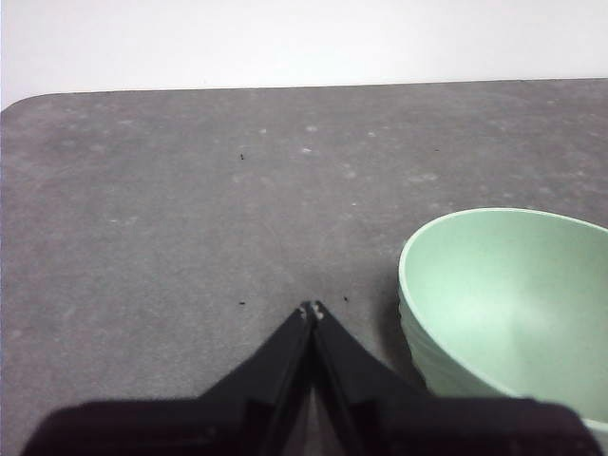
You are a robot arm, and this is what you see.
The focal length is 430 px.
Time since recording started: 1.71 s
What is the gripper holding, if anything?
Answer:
Nothing
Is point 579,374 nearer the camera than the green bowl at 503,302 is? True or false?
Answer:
True.
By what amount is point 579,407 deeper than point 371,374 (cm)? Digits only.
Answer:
13.9
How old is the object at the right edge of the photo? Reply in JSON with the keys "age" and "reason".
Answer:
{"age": null, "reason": "The photo doesn't show how old it is."}
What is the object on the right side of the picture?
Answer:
It is a pale green bowl.
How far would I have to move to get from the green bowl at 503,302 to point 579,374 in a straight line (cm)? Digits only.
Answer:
5.8
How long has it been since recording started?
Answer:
It has been 1.71 s since recording started.
